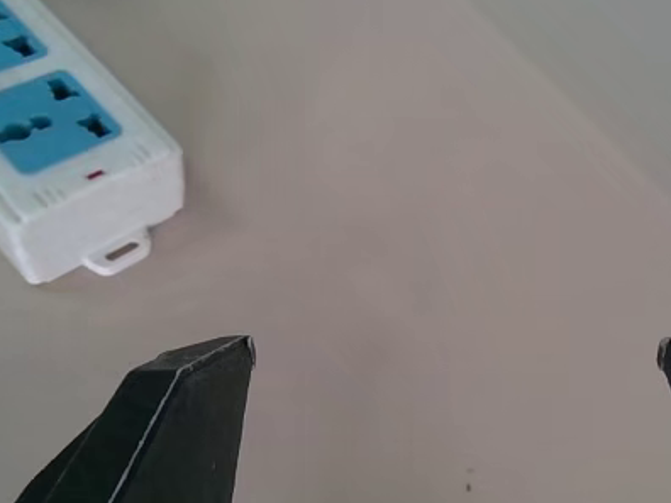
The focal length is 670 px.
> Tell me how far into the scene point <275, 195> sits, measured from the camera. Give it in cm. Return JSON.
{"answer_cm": 26.6}
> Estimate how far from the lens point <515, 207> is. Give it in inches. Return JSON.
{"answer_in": 11.5}
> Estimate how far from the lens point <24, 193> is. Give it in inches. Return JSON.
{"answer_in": 7.9}
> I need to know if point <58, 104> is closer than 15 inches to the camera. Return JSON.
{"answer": true}
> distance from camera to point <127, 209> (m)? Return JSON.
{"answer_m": 0.223}
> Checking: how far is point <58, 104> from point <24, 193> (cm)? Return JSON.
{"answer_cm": 3.7}
